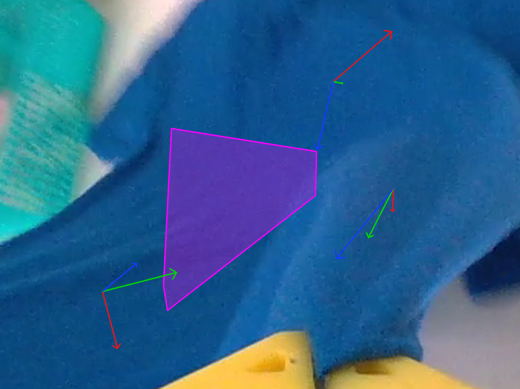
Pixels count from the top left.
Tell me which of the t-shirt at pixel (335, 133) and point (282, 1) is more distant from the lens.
Point (282, 1) is the more distant one.

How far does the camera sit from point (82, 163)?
Point (82, 163) sits about 712 millimetres away.

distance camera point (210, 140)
The depth is 511 millimetres.

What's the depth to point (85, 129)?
Roughly 720 millimetres from the viewpoint.

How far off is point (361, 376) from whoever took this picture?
Around 77 millimetres.

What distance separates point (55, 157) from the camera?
Approximately 683 millimetres.

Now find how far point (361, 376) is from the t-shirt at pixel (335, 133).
Around 351 millimetres, point to point.

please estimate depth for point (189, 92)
Roughly 558 millimetres.

